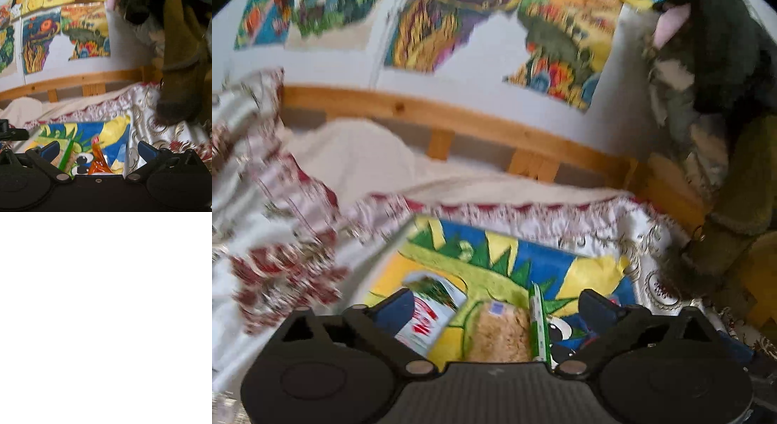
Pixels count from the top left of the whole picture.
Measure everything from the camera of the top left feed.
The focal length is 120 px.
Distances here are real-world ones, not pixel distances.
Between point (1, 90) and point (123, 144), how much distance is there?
2.694ft

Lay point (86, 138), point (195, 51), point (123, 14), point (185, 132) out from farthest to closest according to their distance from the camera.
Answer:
1. point (123, 14)
2. point (86, 138)
3. point (185, 132)
4. point (195, 51)

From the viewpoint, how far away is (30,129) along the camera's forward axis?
429 millimetres

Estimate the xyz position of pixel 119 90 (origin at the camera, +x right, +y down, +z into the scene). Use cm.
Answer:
(6.4, -7.1, 56.6)

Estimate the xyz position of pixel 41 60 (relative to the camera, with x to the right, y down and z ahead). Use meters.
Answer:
(-0.365, -0.266, 0.597)

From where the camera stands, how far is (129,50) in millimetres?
639

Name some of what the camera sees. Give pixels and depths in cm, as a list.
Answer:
- green packet [66,156]: 25.1 cm
- orange snack pouch [98,161]: 22.2 cm
- wooden bed rail [81,81]: 60.2 cm

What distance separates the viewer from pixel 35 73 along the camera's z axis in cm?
61.2

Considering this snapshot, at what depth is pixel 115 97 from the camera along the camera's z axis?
0.533 m

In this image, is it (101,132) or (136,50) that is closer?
(101,132)

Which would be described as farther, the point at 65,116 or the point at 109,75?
the point at 109,75

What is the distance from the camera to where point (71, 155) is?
275 millimetres

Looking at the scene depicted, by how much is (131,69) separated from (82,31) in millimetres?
346

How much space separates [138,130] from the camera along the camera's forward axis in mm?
331

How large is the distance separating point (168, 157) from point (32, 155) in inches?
3.86

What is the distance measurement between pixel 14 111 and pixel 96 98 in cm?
42.7

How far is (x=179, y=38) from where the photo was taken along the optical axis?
0.715ft

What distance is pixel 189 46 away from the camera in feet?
0.672
